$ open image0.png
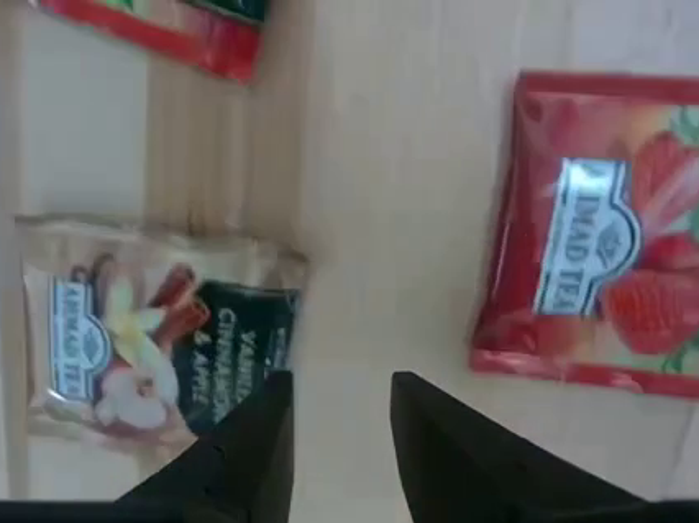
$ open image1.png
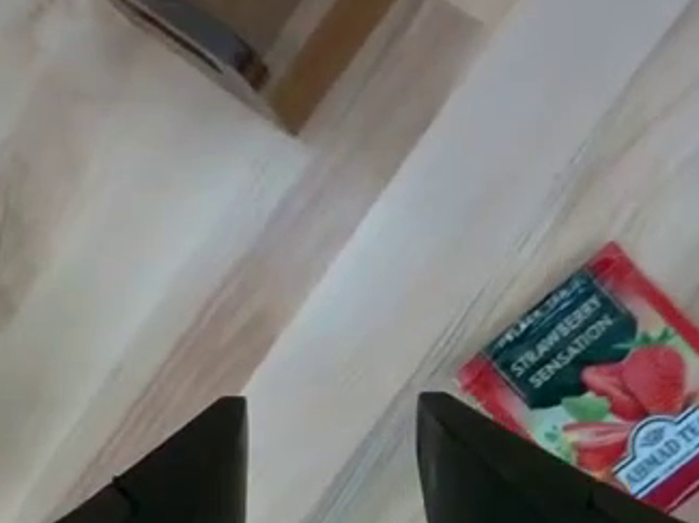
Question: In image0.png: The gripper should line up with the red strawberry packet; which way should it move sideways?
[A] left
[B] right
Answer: A

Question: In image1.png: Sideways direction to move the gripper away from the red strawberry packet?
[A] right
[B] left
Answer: B

